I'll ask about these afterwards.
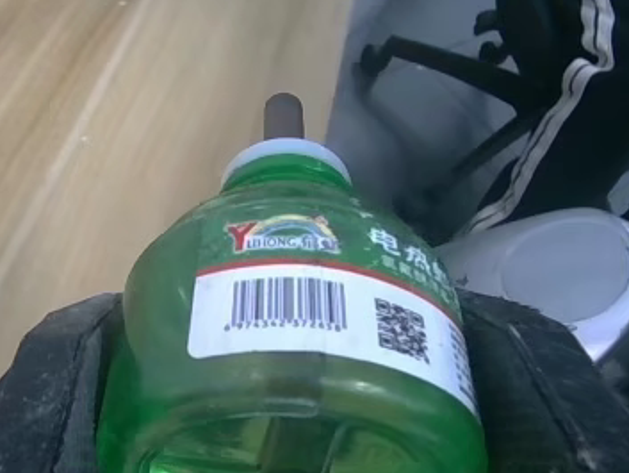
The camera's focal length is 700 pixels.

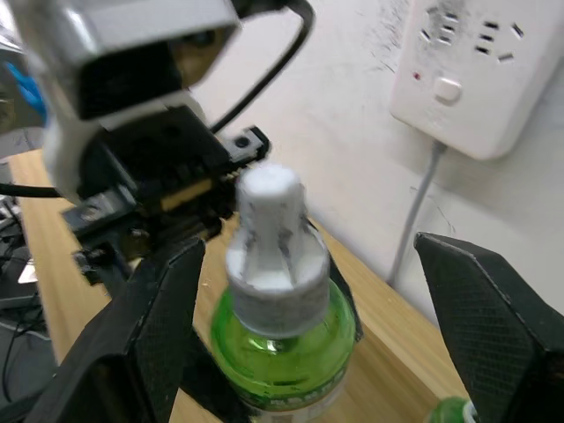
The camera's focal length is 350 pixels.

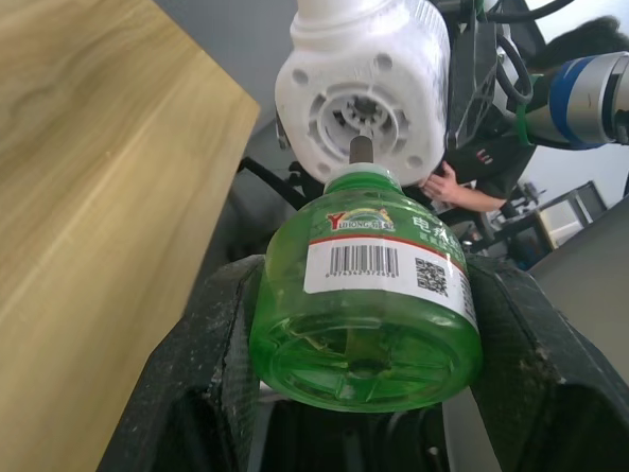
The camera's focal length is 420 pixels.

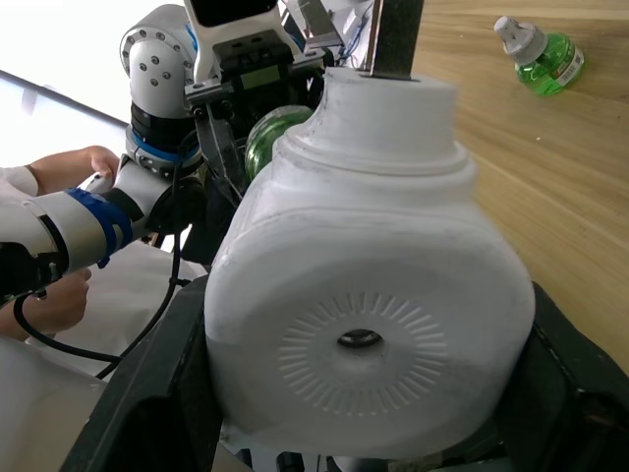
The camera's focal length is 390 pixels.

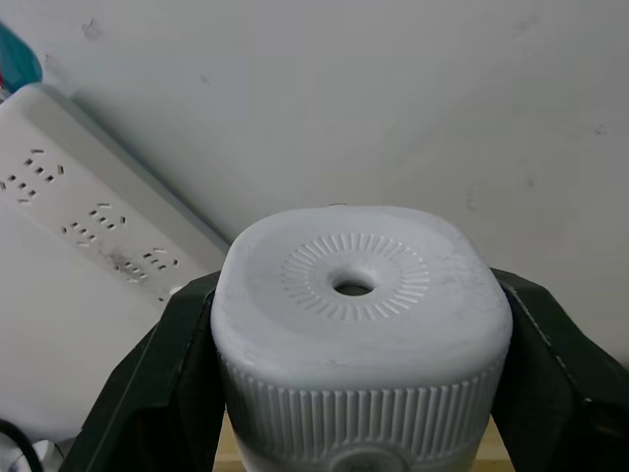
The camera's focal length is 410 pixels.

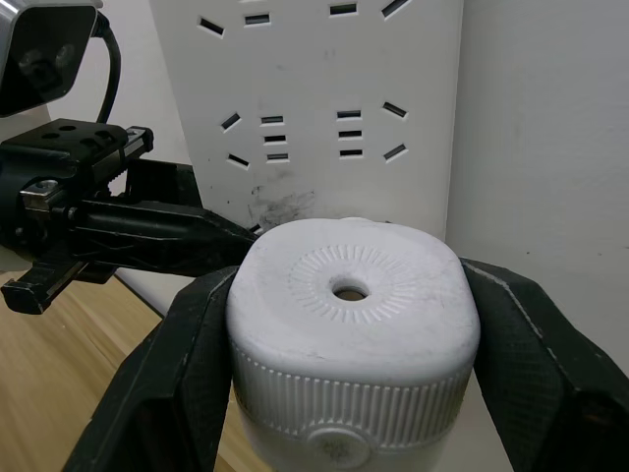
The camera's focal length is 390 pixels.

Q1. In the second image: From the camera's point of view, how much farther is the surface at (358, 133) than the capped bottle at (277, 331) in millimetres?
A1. 254 mm

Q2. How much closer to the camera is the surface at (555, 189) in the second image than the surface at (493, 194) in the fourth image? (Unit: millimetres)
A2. 133 mm

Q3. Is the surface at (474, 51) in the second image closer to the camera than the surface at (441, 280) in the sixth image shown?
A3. no

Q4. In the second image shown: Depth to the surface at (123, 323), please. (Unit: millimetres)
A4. 63 mm

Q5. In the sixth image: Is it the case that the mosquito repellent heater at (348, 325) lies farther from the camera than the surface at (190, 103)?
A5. no

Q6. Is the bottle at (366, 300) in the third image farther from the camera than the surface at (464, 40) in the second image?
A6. no

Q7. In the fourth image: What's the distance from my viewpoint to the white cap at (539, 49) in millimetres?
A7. 322 mm

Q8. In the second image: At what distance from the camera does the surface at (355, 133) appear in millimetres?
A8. 362 mm

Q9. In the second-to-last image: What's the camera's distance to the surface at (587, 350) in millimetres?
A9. 62 mm

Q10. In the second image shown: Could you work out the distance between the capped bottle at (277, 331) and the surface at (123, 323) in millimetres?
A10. 54 mm

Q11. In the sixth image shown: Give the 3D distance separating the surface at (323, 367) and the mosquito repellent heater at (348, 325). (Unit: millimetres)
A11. 11 mm

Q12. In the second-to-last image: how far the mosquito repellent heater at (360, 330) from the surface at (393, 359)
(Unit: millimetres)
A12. 8 mm

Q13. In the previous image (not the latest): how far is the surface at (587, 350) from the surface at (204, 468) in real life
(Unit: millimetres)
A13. 65 mm

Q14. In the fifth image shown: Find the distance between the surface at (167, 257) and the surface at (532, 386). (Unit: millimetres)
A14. 245 mm

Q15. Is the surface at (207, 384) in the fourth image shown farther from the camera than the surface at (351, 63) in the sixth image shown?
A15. no

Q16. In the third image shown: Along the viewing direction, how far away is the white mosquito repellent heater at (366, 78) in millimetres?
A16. 121 mm

